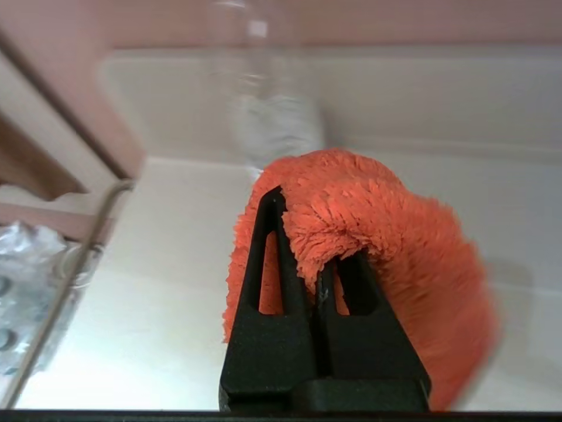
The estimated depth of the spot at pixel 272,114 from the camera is 10.3 in.
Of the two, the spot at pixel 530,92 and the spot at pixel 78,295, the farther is the spot at pixel 78,295.
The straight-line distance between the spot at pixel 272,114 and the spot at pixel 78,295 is 11.4 in.
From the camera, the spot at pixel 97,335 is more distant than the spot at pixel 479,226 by 2.4 in.
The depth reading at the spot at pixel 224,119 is 14.6 in.
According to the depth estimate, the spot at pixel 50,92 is 15.8 in from the camera.
